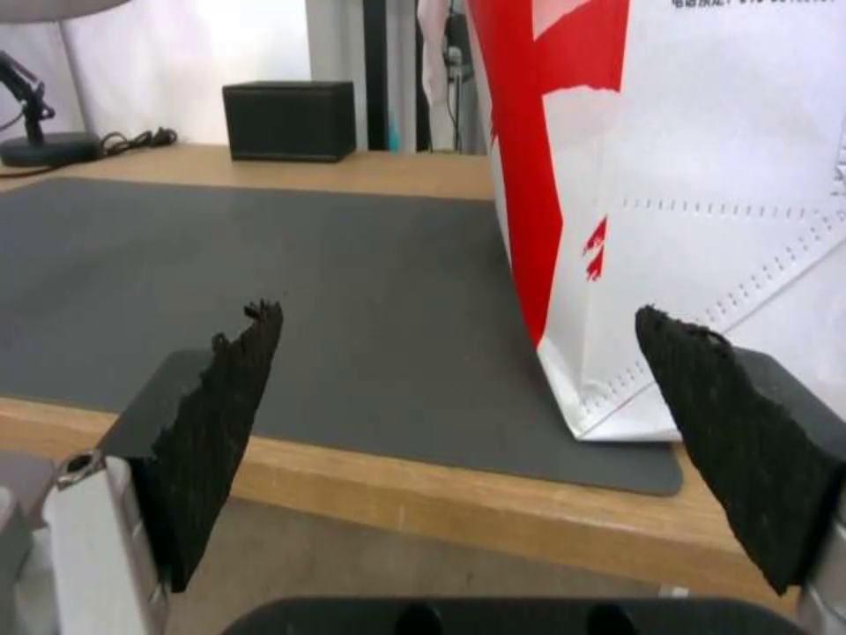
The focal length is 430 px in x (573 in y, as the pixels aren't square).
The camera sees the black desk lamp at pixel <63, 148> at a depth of 0.754 meters.
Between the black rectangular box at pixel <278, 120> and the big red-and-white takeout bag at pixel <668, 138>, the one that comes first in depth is the big red-and-white takeout bag.
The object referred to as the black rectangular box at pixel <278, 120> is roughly 0.225 meters long.
